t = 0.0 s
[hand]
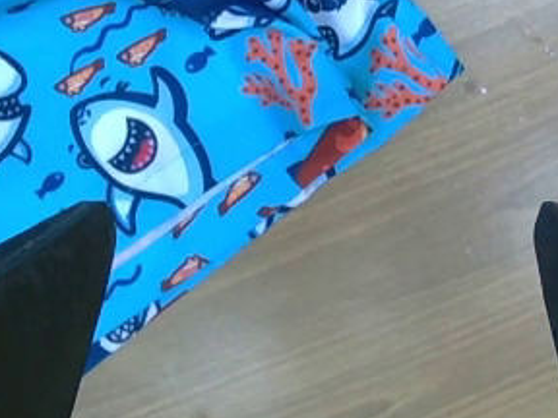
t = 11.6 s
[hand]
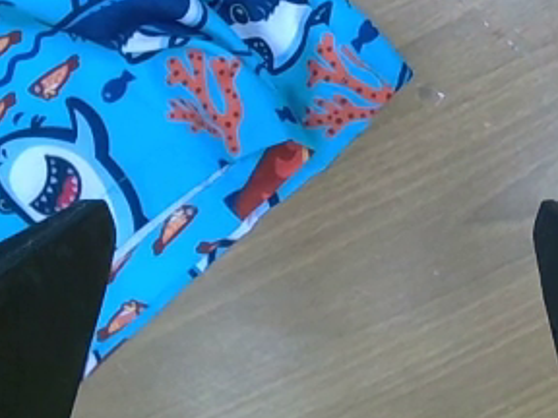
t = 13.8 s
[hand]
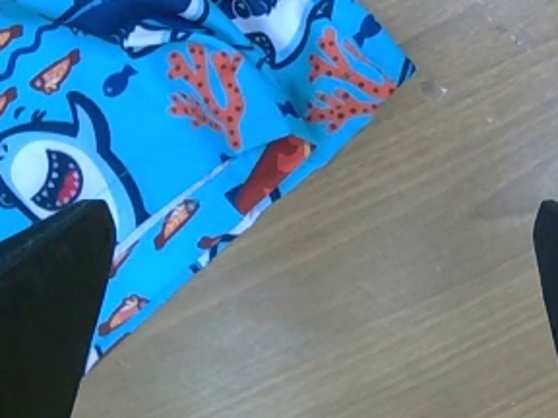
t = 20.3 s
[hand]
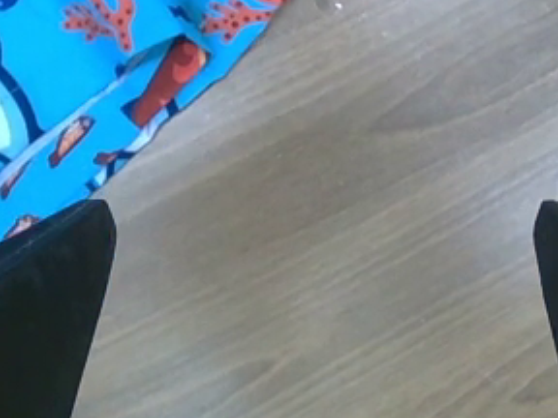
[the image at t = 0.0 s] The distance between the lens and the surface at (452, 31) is 34 cm.
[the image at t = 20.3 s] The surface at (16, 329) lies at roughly 12 cm from the camera.
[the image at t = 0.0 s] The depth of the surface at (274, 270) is 35 cm.
